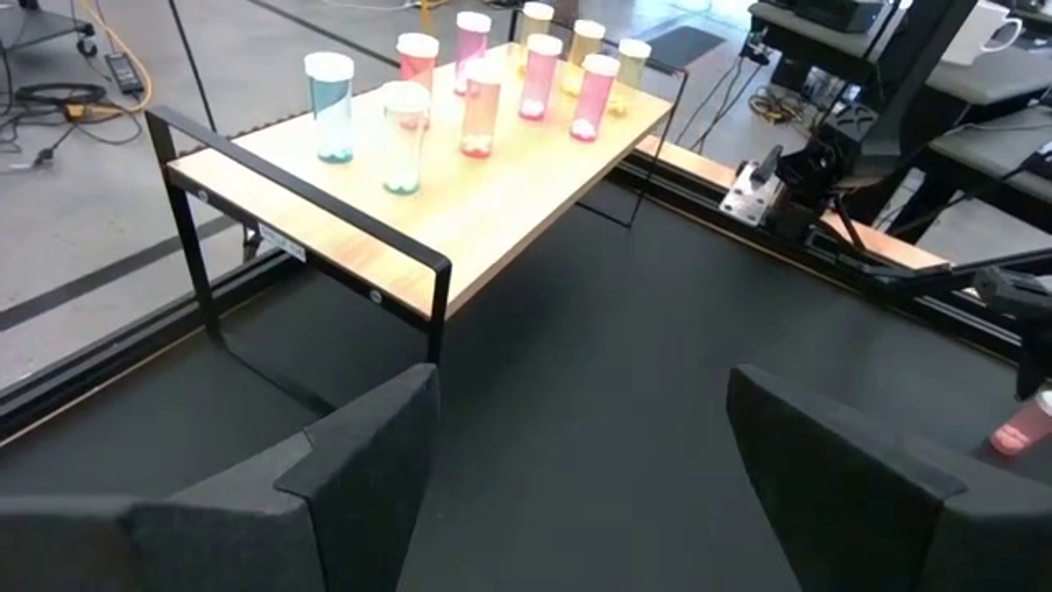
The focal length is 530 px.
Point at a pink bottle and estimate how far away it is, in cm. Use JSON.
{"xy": [543, 43], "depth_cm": 41.7}
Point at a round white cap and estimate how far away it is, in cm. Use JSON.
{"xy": [418, 43], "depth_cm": 36.7}
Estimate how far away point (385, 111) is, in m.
0.301
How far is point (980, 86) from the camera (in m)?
0.922
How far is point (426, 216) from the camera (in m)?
0.324
